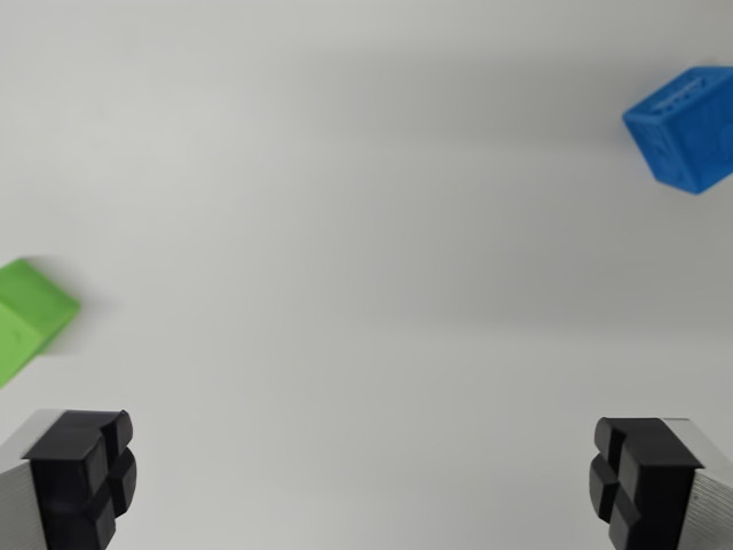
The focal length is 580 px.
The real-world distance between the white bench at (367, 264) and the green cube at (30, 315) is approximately 0.22 meters.
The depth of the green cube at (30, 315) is 0.37 meters.
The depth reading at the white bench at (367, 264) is 0.41 meters.
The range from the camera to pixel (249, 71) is 0.37 meters.
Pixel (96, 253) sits 0.40 meters from the camera.
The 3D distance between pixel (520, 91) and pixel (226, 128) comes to 0.20 meters.
